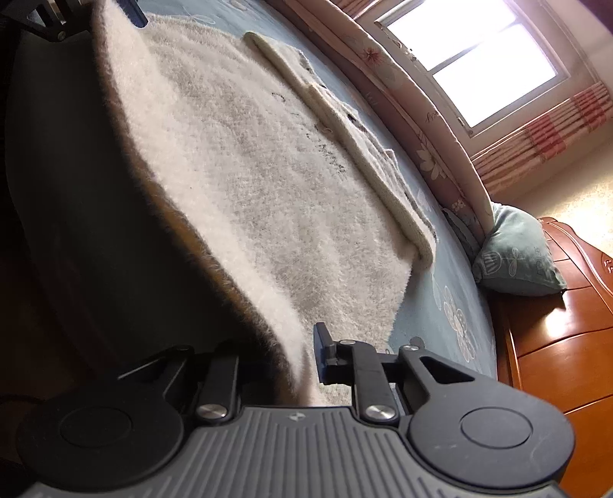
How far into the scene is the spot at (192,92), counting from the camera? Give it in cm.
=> 20.5 cm
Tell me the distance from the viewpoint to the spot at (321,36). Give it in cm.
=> 87.8 cm
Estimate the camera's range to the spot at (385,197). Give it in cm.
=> 38.4 cm
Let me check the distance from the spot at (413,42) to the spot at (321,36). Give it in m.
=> 1.834 m
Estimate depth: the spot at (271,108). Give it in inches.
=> 11.5 in
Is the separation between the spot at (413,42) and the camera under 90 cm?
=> no
